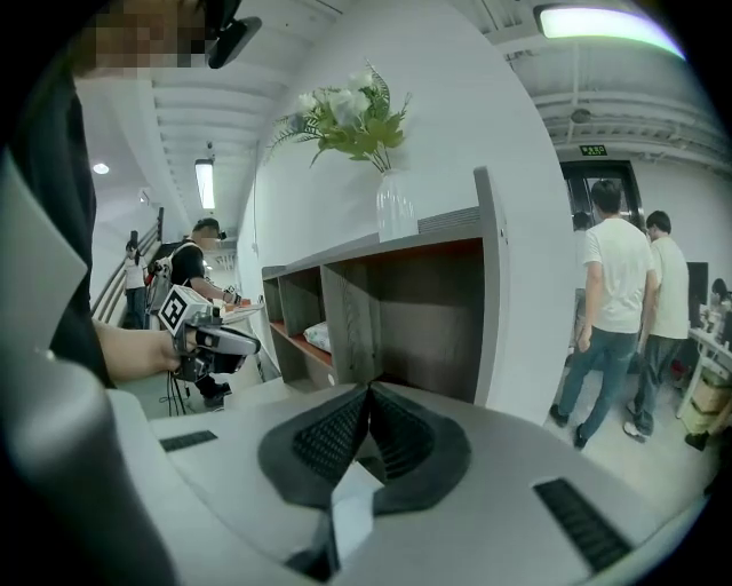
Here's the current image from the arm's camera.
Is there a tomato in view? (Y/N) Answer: N
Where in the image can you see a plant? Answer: x=394, y=206
